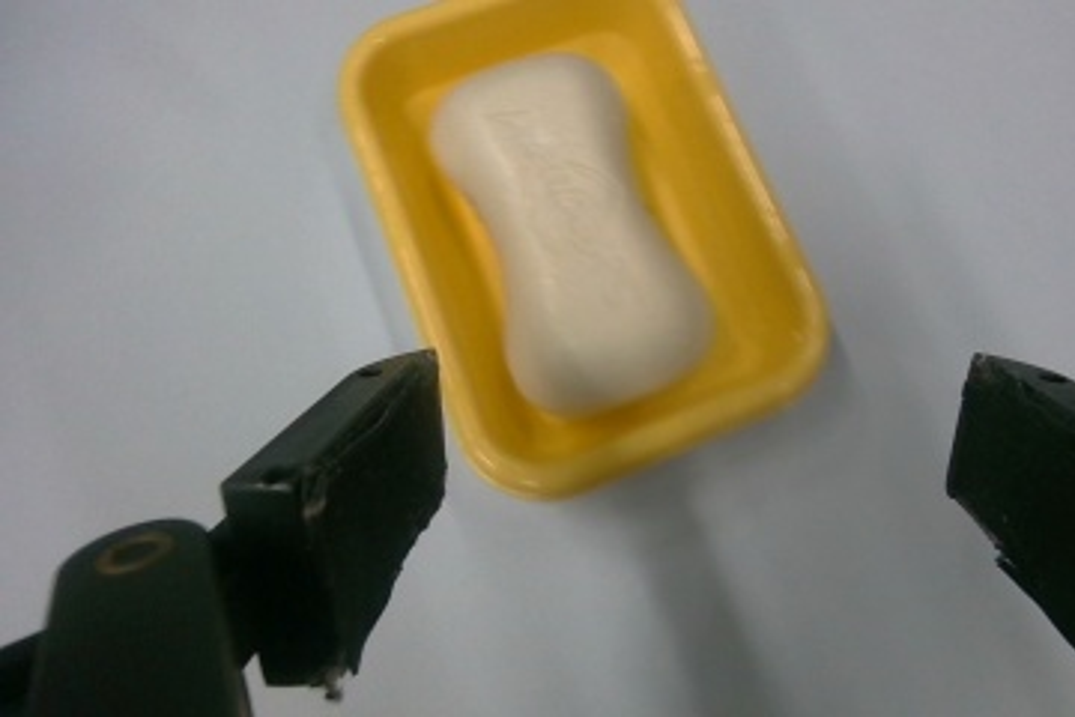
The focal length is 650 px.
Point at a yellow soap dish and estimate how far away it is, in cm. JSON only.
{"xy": [547, 455], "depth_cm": 15.0}
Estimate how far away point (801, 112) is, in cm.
20.7
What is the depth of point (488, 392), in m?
0.15
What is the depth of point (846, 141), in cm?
20.5
